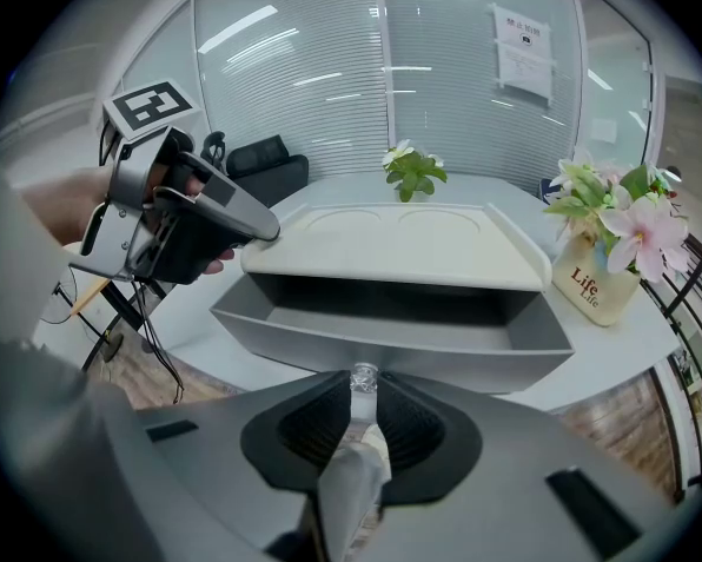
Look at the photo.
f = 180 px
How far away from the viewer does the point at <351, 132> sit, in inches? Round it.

It's roughly 29 in from the lens.

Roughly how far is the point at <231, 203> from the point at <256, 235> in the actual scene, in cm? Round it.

I'd say 4 cm.

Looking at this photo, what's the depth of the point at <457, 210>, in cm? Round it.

Roughly 18 cm.

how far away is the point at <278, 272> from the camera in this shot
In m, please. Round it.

Estimated at 0.14 m.

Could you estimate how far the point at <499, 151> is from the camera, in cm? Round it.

The depth is 62 cm.

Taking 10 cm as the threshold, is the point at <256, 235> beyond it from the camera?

yes

